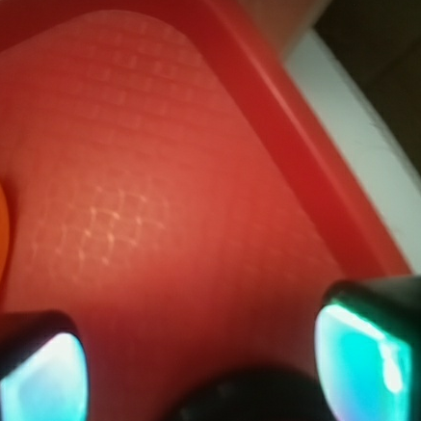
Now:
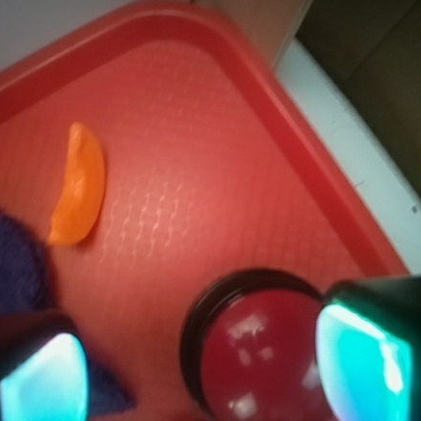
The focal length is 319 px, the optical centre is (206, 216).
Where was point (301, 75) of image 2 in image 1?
[315, 74]
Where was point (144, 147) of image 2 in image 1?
[79, 177]
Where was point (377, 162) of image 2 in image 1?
[414, 200]
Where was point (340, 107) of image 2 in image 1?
[368, 121]
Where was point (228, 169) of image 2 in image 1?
[212, 212]
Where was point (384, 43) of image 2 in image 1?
out of view
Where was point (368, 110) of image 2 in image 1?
[402, 127]
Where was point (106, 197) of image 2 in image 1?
[14, 260]
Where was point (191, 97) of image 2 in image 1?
[155, 99]
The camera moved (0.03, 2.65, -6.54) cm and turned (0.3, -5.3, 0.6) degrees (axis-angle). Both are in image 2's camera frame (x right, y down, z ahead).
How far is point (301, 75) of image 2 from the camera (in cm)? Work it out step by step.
Same point in image 1: (315, 74)
Lens distortion: small
Corrected for the turn = (315, 74) rotated by (-0.3, 5.3, -0.6) degrees = (347, 69)
Parallax in x = 347 - 301 = 46 px
Pixels from centre = 347 - 206 = 141 px
Depth = (focal length × move right - pixels from centre × move ahead) / parallax = (319 × 0.03 - 141 × (-6.54)) / 46 = (9.57 - (-922.14)) / 46 = 931.71 / 46 = 20.3 cm
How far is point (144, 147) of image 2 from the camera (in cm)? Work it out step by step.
Same point in image 1: (79, 177)
Lens distortion: small
Corrected for the turn = (79, 177) rotated by (-0.3, 5.3, -0.6) degrees = (112, 181)
Parallax in y = 181 - 147 = 34 px
Pixels from centre = 181 - 216 = -35 px
Depth = (focal length × move down - pixels from centre × move ahead) / parallax = (319 × 2.65 - (-35) × (-6.54)) / 34 = (845.35 - 228.9) / 34 = 616.45 / 34 = 18.1 cm
